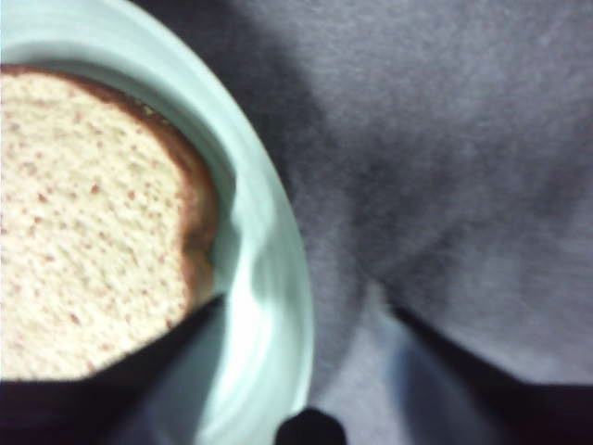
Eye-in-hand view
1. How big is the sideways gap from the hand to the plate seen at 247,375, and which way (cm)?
1.9 centimetres to the left
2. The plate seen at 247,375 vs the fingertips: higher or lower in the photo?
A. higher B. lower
B
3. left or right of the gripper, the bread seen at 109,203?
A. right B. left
B
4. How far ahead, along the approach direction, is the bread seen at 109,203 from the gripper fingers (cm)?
0.6 centimetres
